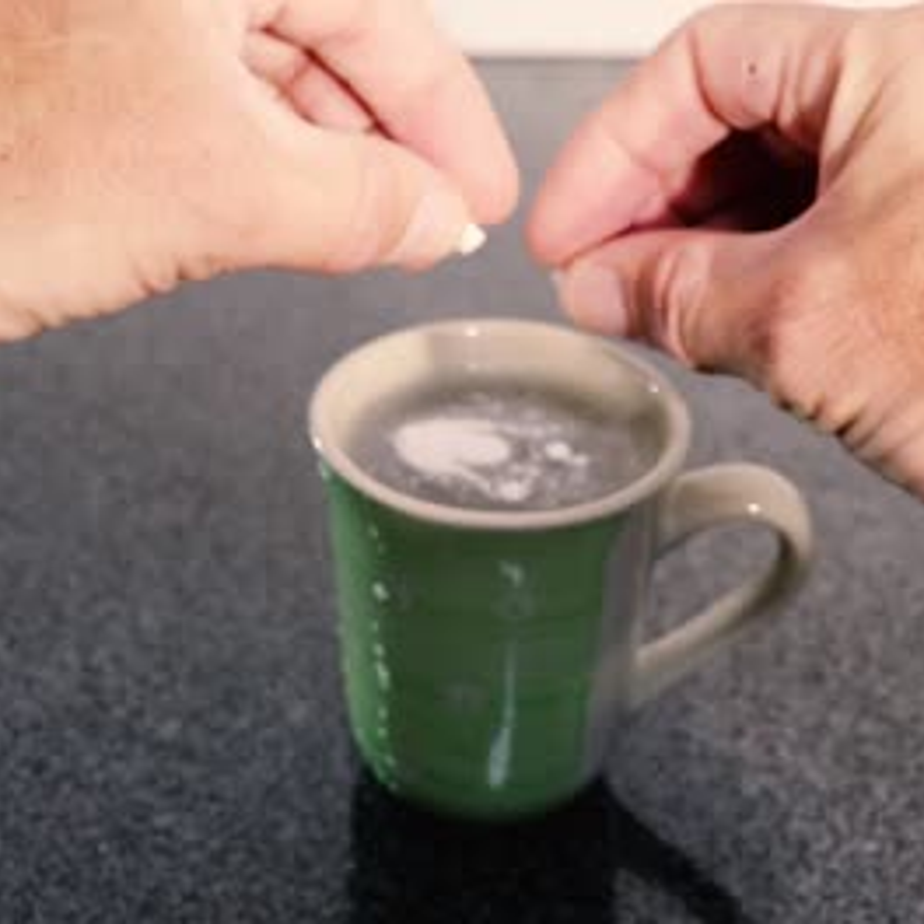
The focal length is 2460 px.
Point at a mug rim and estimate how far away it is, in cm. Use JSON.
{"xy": [505, 519], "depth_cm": 51.1}
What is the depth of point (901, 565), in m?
0.662
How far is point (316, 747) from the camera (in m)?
0.593
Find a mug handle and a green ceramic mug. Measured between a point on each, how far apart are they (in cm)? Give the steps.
Mug handle: pixel (740, 603), depth ≈ 57.4 cm
Green ceramic mug: pixel (523, 586), depth ≈ 52.4 cm
Offset in the image plane ≈ 5.2 cm
Depth offset = 57.4 − 52.4 = 5.0 cm
Straight-line distance = √(offset in the image plane² + depth offset²) = √(5.2² + 5.0²) = 7.2 cm
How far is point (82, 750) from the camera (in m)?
0.589
